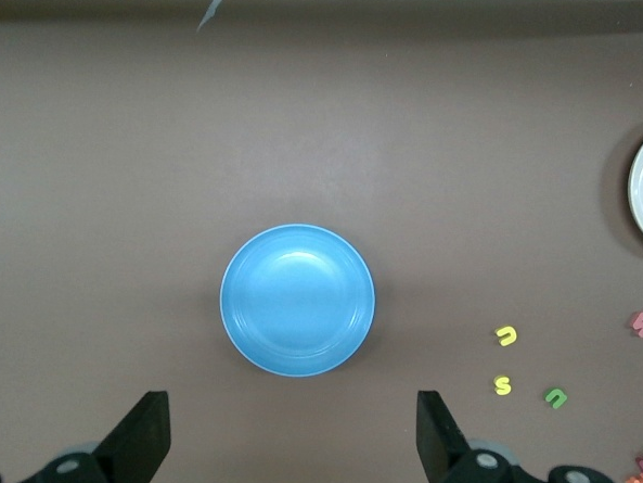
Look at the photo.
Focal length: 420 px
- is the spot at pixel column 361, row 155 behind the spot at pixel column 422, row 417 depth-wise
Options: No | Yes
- Yes
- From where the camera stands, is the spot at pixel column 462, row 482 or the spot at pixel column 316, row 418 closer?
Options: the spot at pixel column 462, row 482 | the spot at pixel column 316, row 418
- the spot at pixel column 462, row 482
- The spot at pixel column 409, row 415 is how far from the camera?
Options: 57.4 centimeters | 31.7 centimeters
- 57.4 centimeters
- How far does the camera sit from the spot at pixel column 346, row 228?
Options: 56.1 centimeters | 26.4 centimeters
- 56.1 centimeters
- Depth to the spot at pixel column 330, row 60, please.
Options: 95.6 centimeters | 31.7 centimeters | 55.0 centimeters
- 55.0 centimeters
